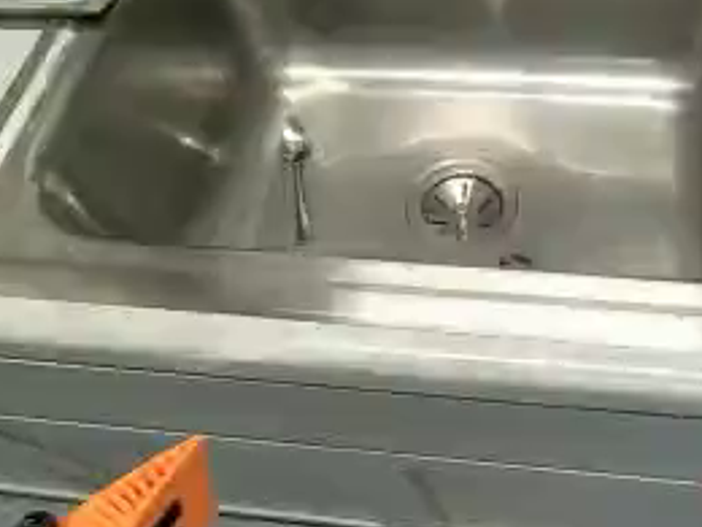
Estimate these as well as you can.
The depth of pixel (465, 377) is 35 cm.
Between pixel (130, 233) and pixel (646, 347), the nearer to the camera turns out to be pixel (646, 347).
The direct distance between pixel (646, 347) and pixel (238, 95) works out to 53 cm.
From the viewpoint of this photo, pixel (90, 293) is 42 cm away.
Comparing pixel (468, 382) with pixel (238, 95), the nearer to the camera is pixel (468, 382).
The actual distance between pixel (468, 382) and pixel (130, 233) is close to 33 cm.
The distance from the camera to pixel (352, 360) comes out to 36 cm.
